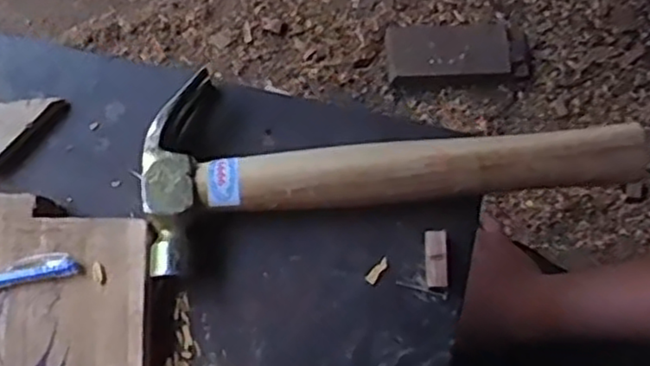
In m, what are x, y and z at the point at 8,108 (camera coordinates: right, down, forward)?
(-0.198, -0.047, 0.434)

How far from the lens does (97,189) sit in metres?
0.435

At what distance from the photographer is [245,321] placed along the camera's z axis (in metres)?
0.408

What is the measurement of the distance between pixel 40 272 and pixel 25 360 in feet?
0.162

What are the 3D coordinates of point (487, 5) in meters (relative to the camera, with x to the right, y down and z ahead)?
(0.307, -0.335, 1.301)

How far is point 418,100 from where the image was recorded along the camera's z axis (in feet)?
4.069

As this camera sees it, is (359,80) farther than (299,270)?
Yes

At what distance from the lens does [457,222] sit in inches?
16.22

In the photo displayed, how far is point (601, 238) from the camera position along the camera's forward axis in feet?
3.771

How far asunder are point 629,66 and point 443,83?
1.121 ft

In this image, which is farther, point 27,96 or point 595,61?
point 595,61

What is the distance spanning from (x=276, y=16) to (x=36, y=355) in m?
0.978

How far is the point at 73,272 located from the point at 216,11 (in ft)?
3.152

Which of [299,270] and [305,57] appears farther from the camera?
[305,57]

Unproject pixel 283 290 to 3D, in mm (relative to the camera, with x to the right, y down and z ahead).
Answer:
(-25, 64, 412)

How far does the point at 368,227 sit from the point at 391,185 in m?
0.030

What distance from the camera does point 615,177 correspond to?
396 millimetres

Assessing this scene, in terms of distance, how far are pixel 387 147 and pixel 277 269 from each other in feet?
0.322

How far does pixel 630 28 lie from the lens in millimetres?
1273

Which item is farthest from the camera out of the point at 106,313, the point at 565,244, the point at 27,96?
the point at 565,244

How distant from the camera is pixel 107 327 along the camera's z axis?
39.3cm

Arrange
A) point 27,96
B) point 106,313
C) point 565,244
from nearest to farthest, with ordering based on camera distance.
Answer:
point 106,313
point 27,96
point 565,244

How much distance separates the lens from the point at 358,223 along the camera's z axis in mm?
414
